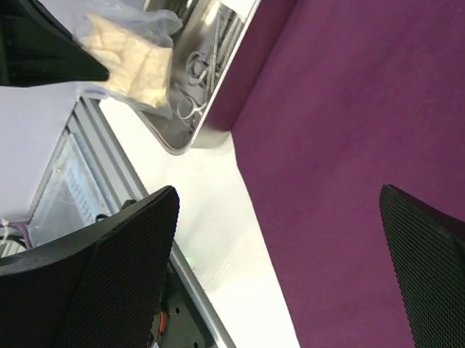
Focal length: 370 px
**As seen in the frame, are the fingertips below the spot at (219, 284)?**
no

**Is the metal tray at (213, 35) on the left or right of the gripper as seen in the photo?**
left

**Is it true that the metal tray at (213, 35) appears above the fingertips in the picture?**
yes

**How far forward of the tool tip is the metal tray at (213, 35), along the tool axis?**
247 millimetres

